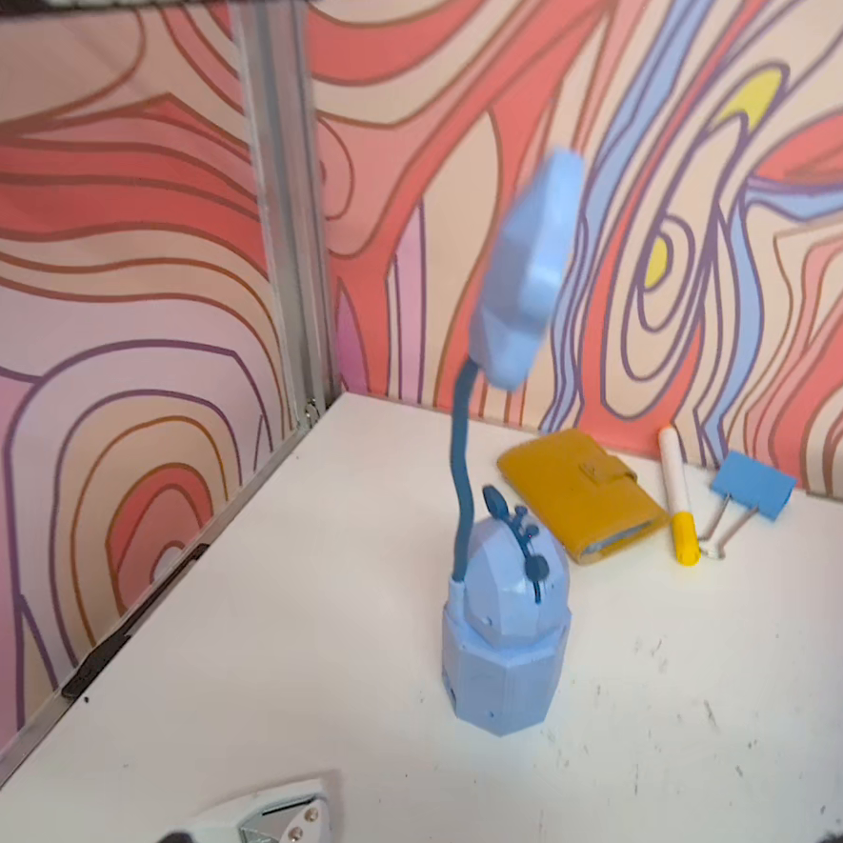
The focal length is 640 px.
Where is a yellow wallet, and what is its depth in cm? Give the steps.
Location: (573, 482)
Endpoints: (539, 438), (626, 546)
Apparent size = √((626 − 539)² + (546 − 438)²) = 139 px
Real size ≈ 10.2 cm
Depth = focal length × real size / apparent size = 640 × 10.2 / 139 = 47.0 cm
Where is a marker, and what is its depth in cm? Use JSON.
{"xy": [669, 434], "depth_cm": 50.6}
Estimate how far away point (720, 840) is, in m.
0.29
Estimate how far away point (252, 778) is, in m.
0.29
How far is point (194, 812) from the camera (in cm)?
28.0
